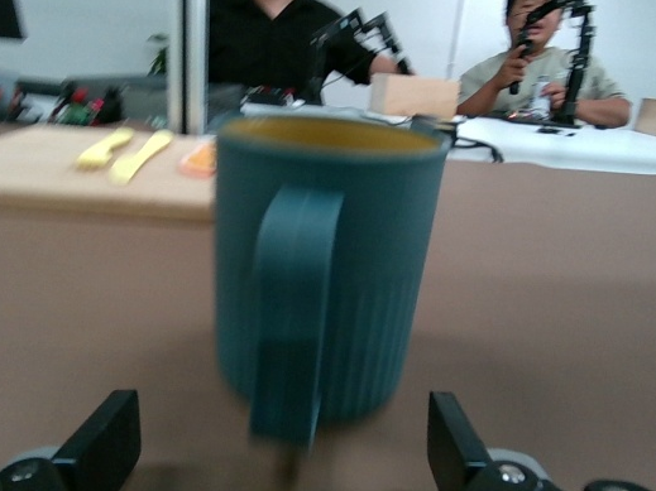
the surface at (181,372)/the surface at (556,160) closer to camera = The surface at (181,372).
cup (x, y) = (328,274)
